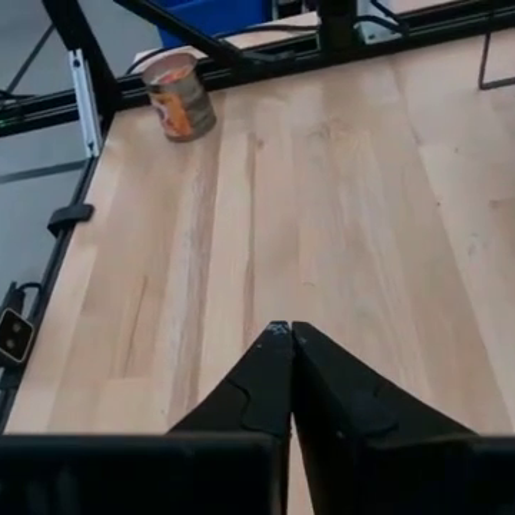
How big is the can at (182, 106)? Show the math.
Physical span ≈ 11.3 cm
Edges: (164, 56), (194, 138)
Span in the image = sqrt((194 - 164)^2 + (138 - 56)^2) = 87 px
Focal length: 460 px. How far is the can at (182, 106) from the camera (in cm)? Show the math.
Depth = focal length * physical span / span in the image = 460 * 11.3 / 87 = 59.7 cm
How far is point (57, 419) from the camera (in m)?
0.42
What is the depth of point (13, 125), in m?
0.78
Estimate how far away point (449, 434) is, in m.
0.06
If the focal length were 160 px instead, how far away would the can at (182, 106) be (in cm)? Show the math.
Depth = focal length * physical span / span in the image = 160 * 11.3 / 87 = 20.8 cm
